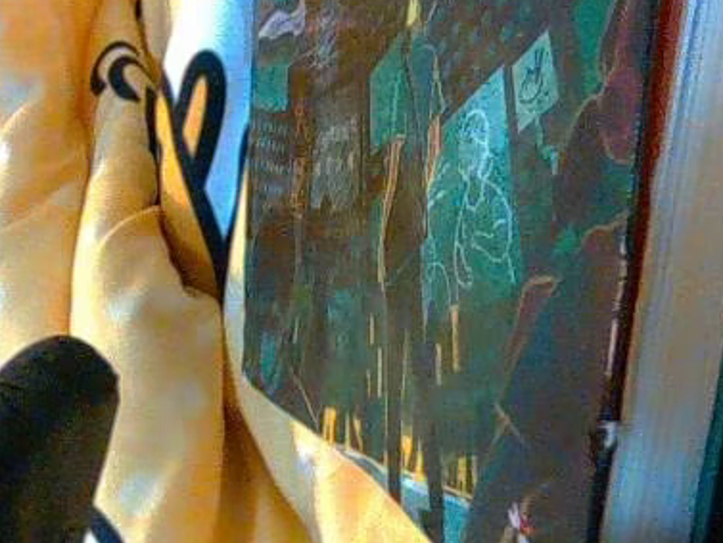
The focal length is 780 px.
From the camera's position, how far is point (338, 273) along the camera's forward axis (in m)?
0.14

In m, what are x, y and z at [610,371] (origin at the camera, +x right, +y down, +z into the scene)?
(0.021, 0.009, 0.068)

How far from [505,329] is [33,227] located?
0.760 ft

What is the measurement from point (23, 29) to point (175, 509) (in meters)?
0.20

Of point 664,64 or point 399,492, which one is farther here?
point 399,492

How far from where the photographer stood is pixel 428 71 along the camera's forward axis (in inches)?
4.30

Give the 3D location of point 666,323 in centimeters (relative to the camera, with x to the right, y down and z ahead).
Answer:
(2.6, 0.5, 6.8)

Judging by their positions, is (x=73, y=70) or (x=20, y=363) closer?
(x=20, y=363)

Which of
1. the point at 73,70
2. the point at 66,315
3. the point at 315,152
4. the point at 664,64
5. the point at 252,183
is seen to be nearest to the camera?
the point at 664,64

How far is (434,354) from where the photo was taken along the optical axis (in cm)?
10.4

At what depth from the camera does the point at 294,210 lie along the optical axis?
166mm

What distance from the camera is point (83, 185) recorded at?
290 mm

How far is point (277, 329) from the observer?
0.577ft

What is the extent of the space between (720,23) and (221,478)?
195 mm

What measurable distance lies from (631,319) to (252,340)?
13.5 centimetres

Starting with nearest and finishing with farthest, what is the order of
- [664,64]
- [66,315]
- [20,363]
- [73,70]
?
[664,64], [20,363], [66,315], [73,70]

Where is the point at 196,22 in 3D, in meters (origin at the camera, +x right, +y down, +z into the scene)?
(-0.049, -0.073, 0.228)

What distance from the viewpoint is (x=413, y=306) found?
0.366 ft

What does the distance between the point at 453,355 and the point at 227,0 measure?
0.507 ft

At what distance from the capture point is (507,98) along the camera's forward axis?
0.09m

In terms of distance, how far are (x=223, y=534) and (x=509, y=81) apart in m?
0.17

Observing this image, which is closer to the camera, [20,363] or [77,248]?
[20,363]

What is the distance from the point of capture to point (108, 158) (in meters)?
0.28
